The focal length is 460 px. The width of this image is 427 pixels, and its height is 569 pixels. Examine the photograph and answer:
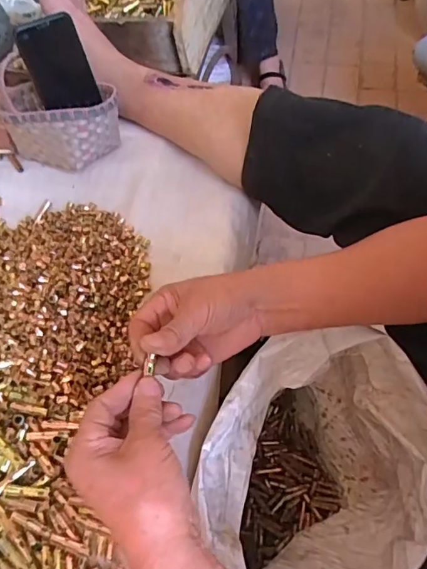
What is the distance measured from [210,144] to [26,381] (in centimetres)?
34.9

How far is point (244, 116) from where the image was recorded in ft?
1.831

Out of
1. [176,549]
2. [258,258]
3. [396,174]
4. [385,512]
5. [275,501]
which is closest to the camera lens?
[176,549]

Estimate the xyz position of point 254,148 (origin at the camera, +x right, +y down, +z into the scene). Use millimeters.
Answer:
(47, -157, 525)

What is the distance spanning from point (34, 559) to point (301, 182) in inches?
17.27

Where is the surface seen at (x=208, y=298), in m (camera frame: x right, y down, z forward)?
(-0.004, 0.012, 0.411)

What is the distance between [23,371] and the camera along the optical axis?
0.480 m

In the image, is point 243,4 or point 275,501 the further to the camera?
point 243,4

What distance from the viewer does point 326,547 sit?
0.528 metres

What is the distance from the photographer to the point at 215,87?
1.980 ft

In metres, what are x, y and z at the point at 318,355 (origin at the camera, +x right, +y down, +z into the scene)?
(0.112, 0.074, 0.495)

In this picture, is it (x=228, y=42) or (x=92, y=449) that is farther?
(x=228, y=42)

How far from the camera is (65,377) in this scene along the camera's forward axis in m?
0.481

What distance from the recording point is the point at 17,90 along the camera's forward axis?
0.646m

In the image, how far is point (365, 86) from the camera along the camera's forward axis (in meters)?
1.494

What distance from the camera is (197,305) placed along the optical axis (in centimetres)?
40.6

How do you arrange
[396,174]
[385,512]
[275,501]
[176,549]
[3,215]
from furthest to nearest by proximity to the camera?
1. [275,501]
2. [3,215]
3. [385,512]
4. [396,174]
5. [176,549]

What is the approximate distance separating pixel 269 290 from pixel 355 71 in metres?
1.449

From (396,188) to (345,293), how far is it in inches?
5.55

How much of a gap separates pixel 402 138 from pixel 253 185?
0.170 metres

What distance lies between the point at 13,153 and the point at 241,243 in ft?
1.192

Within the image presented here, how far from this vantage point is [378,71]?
1.573 meters

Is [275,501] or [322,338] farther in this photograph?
[275,501]
